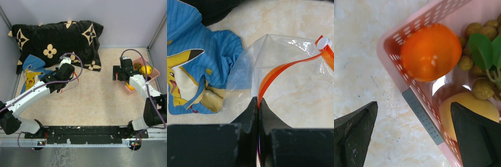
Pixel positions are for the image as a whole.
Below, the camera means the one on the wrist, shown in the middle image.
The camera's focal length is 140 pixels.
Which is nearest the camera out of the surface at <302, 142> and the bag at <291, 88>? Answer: surface at <302, 142>
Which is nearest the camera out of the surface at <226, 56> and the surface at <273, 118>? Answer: surface at <273, 118>
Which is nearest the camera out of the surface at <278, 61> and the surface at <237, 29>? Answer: surface at <278, 61>
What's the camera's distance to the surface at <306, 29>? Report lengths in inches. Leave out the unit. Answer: 12.5
